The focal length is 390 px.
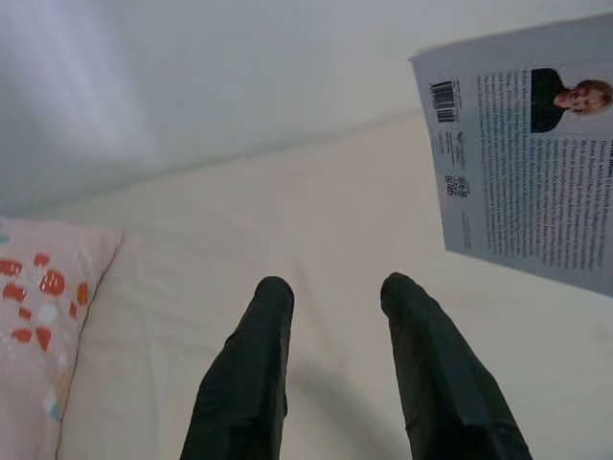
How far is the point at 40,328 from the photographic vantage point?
0.508 metres

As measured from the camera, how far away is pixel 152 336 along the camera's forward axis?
57.5cm

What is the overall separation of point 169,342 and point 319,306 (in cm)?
22.3

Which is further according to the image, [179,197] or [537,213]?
[179,197]

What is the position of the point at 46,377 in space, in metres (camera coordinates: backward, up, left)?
(-0.471, -0.176, 0.319)

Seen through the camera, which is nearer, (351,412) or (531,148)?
(531,148)

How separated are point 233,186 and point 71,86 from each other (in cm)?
38.7

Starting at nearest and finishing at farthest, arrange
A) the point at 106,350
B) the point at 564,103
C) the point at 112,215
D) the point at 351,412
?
the point at 564,103
the point at 351,412
the point at 106,350
the point at 112,215

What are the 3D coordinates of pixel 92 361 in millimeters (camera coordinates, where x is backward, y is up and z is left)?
(-555, -185, 310)

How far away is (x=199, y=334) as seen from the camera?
56.5 centimetres

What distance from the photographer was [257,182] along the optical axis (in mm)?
871

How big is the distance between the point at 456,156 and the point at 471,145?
15 millimetres

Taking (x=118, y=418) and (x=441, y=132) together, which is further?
(x=118, y=418)

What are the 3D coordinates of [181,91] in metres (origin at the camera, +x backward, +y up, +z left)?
(-0.865, 0.312, 0.285)

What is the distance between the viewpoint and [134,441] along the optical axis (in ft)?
1.473

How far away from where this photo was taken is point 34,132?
823 mm

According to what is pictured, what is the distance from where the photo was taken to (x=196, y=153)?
3.106 feet

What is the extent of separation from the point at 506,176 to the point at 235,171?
771 mm

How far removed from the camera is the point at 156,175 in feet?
3.095

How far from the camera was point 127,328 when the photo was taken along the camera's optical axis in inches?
23.42

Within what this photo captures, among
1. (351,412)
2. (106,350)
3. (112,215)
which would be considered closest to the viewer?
(351,412)

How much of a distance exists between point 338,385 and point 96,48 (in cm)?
79.1

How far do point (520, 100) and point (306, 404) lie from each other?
15.78 inches
